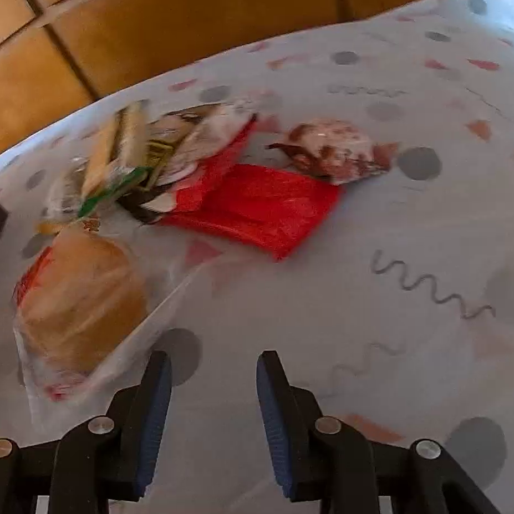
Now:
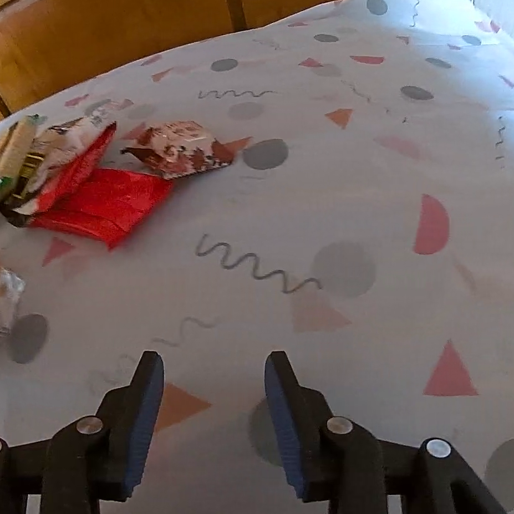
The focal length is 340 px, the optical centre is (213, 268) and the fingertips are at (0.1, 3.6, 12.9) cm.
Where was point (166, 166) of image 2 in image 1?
[332, 170]
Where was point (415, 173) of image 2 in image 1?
out of view
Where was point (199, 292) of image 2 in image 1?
[382, 315]
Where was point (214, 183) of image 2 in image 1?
[375, 192]
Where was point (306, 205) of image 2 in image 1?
[470, 225]
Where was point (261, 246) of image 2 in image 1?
[435, 266]
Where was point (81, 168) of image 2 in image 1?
[224, 163]
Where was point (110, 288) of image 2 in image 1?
[280, 305]
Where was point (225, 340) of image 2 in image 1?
[412, 368]
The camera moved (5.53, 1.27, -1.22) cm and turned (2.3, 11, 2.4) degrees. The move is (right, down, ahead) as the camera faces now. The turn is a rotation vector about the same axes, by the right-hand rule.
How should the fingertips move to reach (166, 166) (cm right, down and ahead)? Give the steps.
Match in image 1: (332, 170)
Lens distortion: too large to triangulate
Depth ~ 19.3 cm
Right of the camera ~ -2.8 cm
Down from the camera ~ -6.0 cm
From the fingertips = (right, down, depth) - fingertips = (-2.8, -6.0, 19.3) - (0.1, 3.6, 12.9) = (-2.9, -9.6, 6.4) cm
Is that point where the fingertips would close? no
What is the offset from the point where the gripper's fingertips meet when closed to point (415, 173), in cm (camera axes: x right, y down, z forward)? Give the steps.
Match in image 1: out of view, so can't triangulate
Depth ~ 17.6 cm
Right of the camera ~ 12.4 cm
Down from the camera ~ -5.8 cm
From the fingertips = (right, down, depth) - fingertips = (12.4, -5.8, 17.6) - (0.1, 3.6, 12.9) = (12.3, -9.4, 4.7) cm
Is that point where the fingertips would close? no
